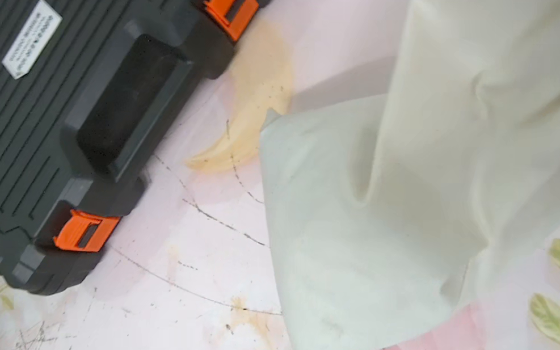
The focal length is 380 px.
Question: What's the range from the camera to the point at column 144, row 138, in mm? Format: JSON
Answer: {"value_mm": 327}

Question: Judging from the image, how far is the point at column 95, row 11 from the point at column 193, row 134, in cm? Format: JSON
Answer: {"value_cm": 13.0}

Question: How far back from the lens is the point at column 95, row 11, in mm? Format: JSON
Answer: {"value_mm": 337}

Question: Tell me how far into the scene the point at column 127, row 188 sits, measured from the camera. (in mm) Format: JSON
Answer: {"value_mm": 340}

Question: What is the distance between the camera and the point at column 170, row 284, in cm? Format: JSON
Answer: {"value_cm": 34.8}

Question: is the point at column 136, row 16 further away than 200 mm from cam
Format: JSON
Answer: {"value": true}

